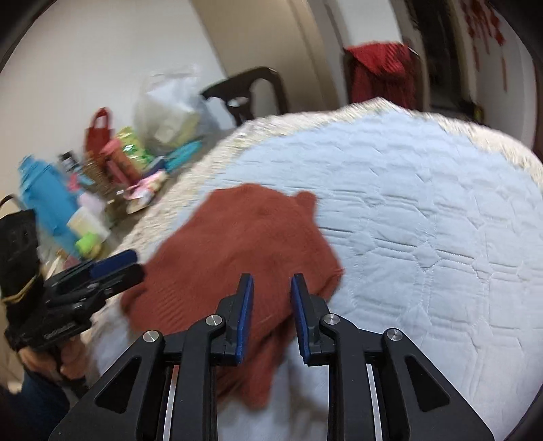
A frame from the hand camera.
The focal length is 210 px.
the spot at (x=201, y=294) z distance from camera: 14 cm
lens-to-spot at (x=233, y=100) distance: 72 cm
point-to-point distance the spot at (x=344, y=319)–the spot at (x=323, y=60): 103 cm
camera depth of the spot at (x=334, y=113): 39 cm
